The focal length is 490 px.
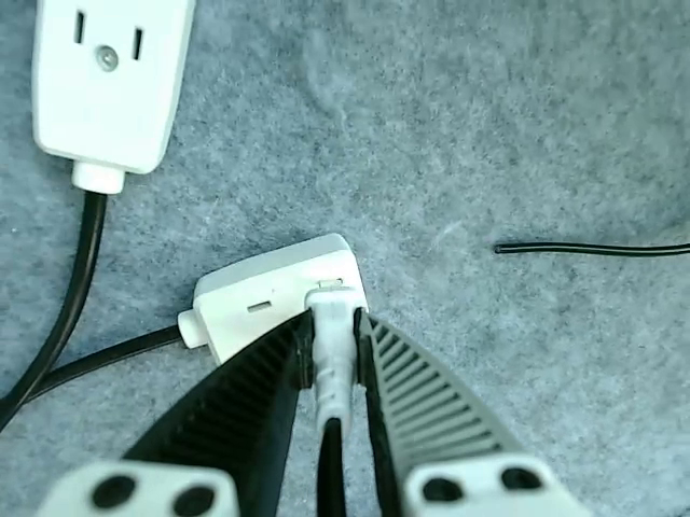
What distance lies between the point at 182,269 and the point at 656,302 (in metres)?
0.185

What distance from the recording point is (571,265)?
18.6 cm

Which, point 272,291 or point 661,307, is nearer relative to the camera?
point 272,291

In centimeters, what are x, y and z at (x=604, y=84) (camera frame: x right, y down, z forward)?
(8.5, -5.7, 16.0)

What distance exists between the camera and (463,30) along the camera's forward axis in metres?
0.148

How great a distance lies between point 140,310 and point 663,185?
0.626ft

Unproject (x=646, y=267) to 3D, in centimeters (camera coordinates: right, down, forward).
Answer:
(11.9, 0.4, 19.3)

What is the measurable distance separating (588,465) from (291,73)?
21.6 cm

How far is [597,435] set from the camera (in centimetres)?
22.2

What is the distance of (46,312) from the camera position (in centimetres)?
15.7

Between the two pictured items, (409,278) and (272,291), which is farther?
(409,278)

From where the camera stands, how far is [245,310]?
0.154 m

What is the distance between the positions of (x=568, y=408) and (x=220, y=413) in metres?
0.173

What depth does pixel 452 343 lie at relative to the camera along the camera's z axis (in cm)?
18.9

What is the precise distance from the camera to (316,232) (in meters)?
0.163

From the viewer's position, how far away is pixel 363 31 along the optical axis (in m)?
0.143

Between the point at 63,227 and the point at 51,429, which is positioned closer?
the point at 63,227
